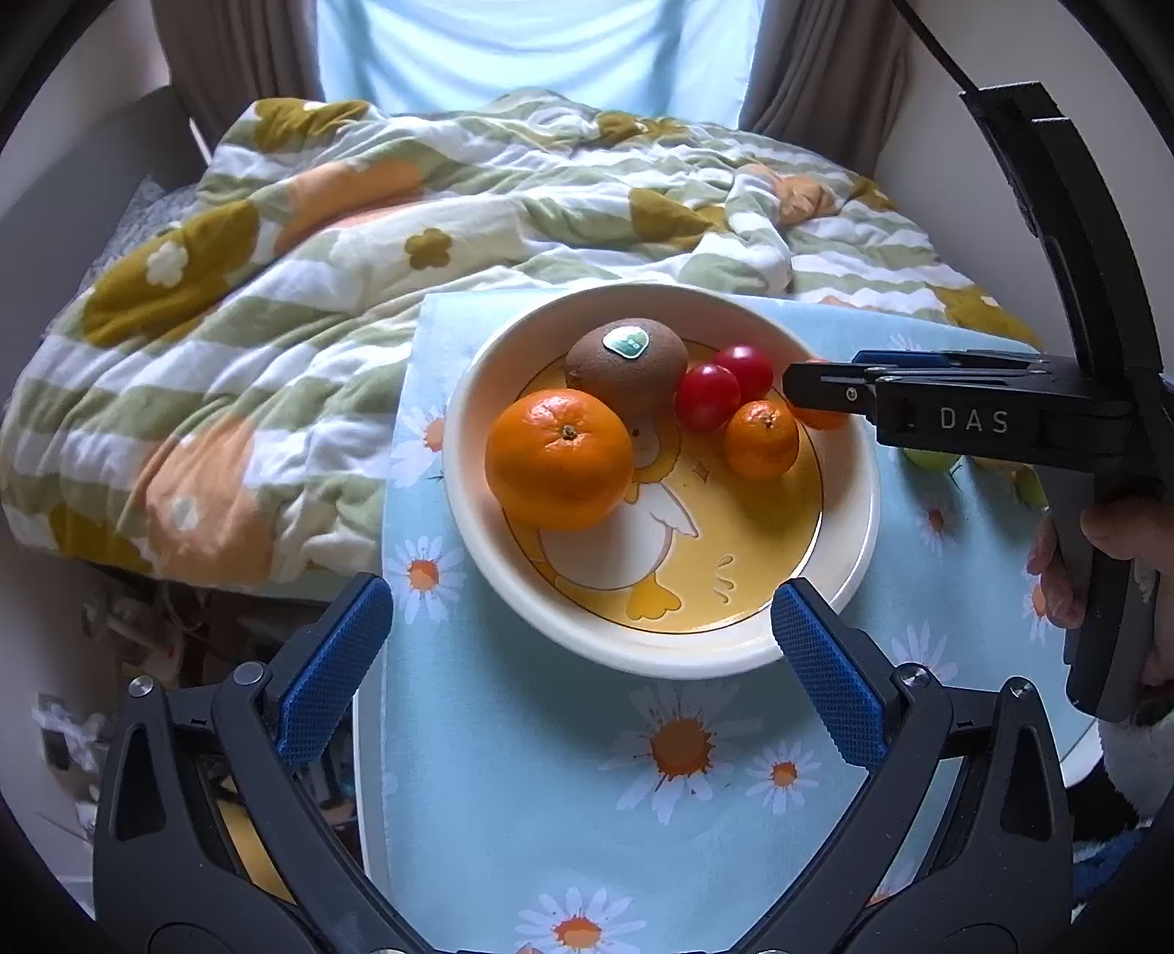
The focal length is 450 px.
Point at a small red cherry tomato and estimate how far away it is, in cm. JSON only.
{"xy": [706, 392], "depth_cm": 20.3}
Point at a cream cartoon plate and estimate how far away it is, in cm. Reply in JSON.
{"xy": [666, 588], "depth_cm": 18.2}
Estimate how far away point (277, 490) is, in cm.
39.1
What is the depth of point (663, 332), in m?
0.213
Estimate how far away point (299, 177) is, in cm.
51.0
